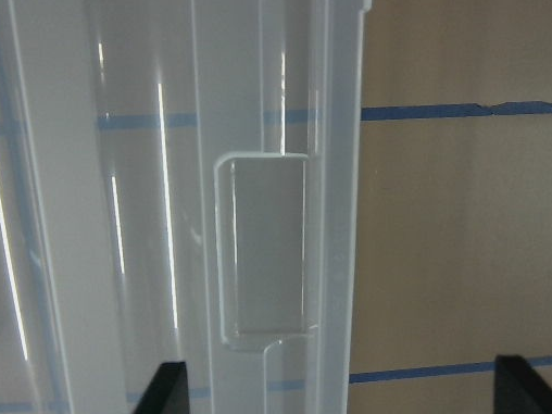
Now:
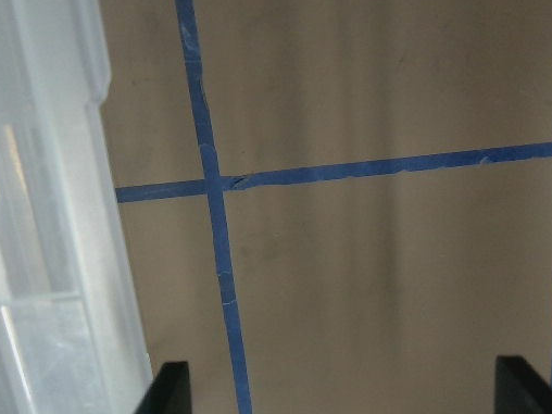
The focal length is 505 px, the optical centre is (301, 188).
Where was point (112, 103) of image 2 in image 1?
out of view
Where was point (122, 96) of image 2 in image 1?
out of view
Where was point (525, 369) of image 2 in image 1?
on the gripper
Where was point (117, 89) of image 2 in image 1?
out of view
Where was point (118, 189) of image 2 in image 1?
out of view
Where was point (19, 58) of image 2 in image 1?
out of view
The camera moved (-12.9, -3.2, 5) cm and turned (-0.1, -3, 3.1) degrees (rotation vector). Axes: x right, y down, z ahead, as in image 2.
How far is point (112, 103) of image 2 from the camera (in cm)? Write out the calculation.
In image 1: out of view, so can't triangulate
Depth: about 30.1 cm
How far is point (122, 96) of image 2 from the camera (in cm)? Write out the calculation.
In image 1: out of view, so can't triangulate
Depth: about 30.0 cm
